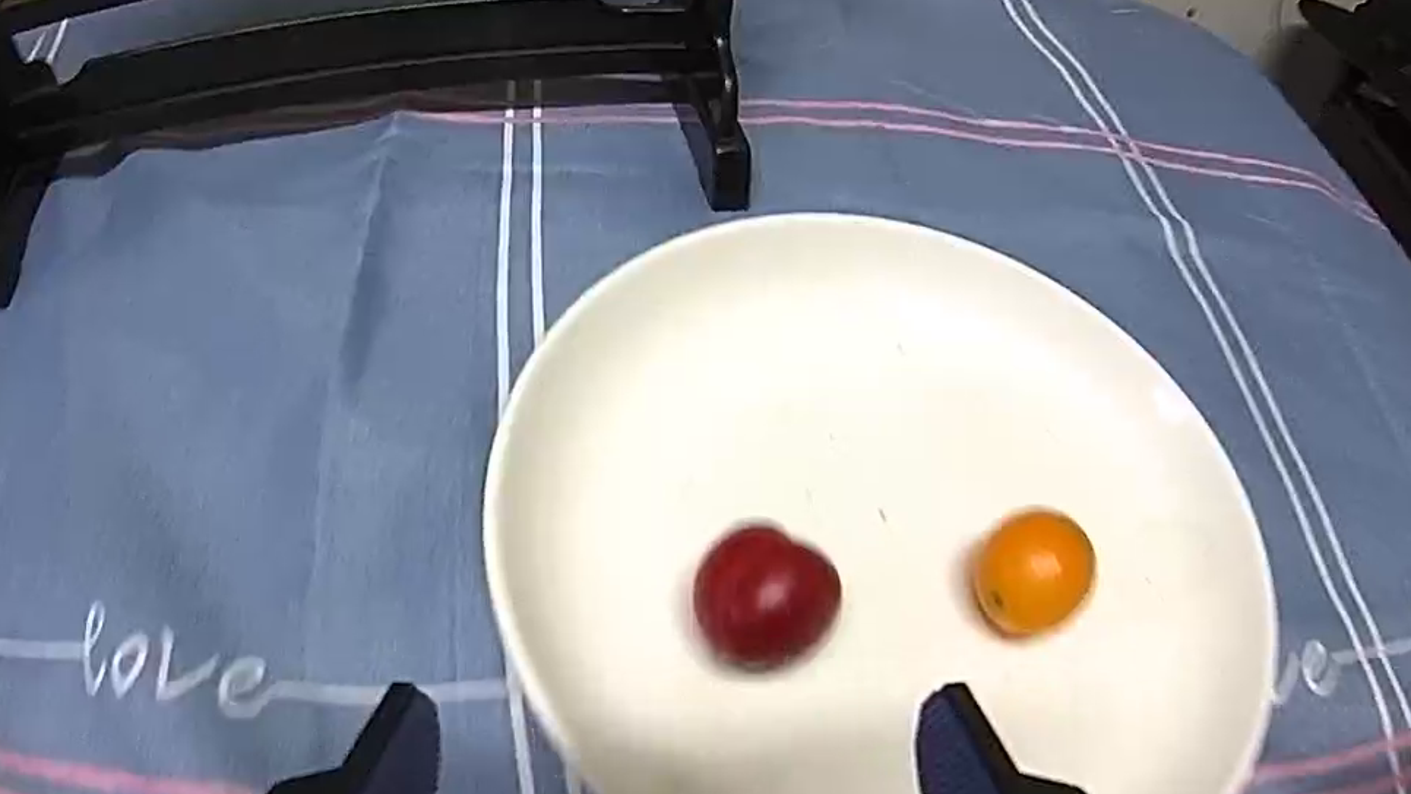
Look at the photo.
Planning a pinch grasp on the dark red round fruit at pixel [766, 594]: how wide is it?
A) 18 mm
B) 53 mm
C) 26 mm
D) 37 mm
D
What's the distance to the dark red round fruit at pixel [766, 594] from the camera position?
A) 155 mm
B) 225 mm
B
